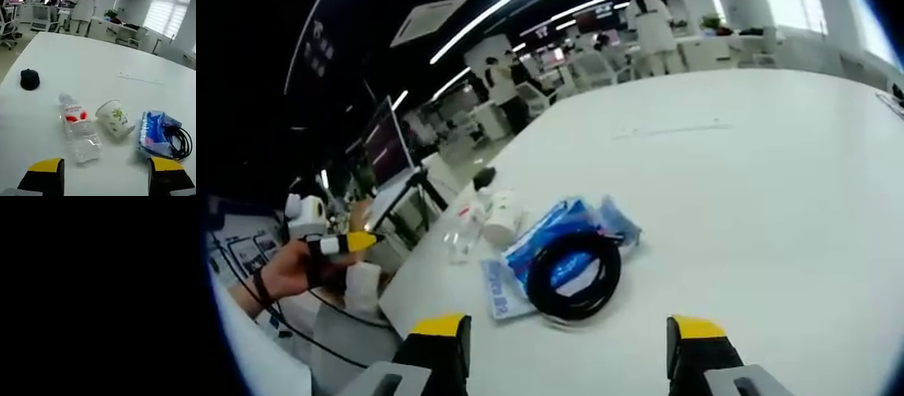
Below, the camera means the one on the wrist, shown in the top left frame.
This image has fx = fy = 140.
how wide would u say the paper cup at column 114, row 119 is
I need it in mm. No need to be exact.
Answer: About 58 mm.
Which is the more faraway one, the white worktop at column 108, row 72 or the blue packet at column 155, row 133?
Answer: Probably the white worktop.
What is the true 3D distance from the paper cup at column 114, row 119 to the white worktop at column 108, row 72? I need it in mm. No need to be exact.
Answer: ~350 mm
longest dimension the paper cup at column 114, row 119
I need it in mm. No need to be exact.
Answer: Around 89 mm, longest side.
